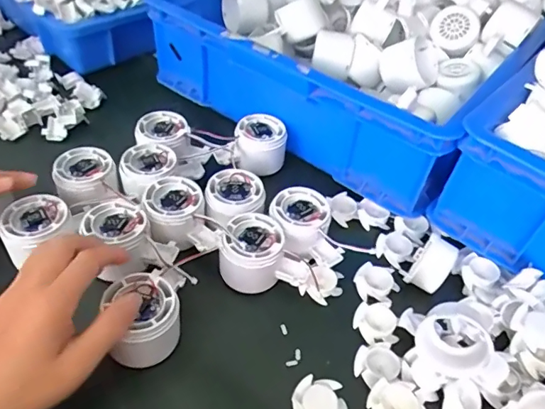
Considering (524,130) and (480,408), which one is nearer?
(480,408)

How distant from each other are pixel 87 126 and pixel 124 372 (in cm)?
33.8

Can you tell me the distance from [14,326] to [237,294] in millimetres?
181

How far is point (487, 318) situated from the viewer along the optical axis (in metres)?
0.404

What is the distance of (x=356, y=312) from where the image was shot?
0.415m

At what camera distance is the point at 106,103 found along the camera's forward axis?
61.8cm

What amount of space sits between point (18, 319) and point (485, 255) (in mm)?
401

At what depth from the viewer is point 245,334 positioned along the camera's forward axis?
0.397m

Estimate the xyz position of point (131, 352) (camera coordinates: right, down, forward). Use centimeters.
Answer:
(-10.8, 11.3, 36.0)

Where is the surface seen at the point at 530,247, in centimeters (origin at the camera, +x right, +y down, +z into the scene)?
(23.3, 3.9, 42.4)

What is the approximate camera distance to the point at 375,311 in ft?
1.374

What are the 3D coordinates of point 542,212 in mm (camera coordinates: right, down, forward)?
(232, 7, 405)

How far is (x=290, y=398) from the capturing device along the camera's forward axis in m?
0.357

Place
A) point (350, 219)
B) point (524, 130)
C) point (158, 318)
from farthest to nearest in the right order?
point (350, 219), point (524, 130), point (158, 318)

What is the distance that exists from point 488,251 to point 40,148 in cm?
50.7

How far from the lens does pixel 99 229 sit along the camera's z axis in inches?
16.00

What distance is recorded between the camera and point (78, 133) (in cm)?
57.9

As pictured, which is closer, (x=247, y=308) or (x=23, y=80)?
(x=247, y=308)

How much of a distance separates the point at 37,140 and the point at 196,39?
0.728 ft

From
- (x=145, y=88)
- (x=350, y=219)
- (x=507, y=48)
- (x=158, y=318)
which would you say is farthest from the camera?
(x=145, y=88)

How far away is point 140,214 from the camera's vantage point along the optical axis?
1.376ft

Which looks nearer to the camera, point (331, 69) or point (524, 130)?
point (524, 130)

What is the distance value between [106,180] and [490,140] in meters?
0.353
